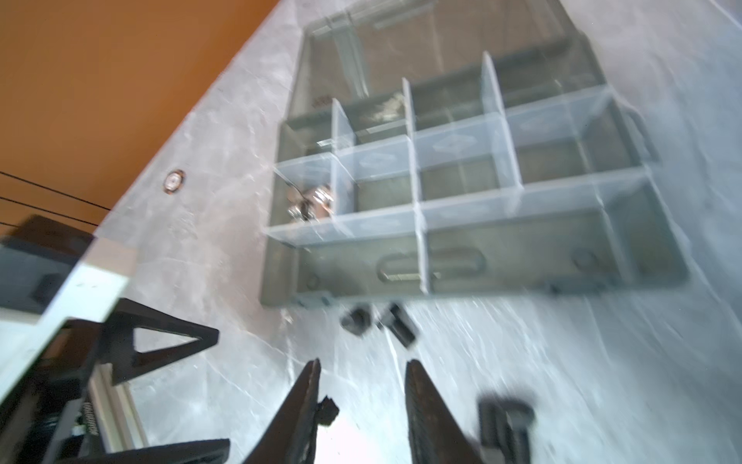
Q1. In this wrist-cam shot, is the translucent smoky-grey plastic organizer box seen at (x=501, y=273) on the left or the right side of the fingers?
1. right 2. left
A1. 1

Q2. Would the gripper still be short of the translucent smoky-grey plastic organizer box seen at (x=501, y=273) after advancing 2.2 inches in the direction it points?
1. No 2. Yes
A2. 2

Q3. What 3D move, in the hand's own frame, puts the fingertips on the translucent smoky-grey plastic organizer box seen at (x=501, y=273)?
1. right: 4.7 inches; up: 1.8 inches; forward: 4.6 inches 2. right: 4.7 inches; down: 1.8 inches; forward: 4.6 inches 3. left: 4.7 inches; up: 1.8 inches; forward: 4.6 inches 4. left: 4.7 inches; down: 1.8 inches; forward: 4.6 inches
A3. 2

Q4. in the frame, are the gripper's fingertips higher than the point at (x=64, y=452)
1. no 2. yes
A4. 2

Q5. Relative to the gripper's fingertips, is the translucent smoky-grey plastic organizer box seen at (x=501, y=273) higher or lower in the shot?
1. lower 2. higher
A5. 2

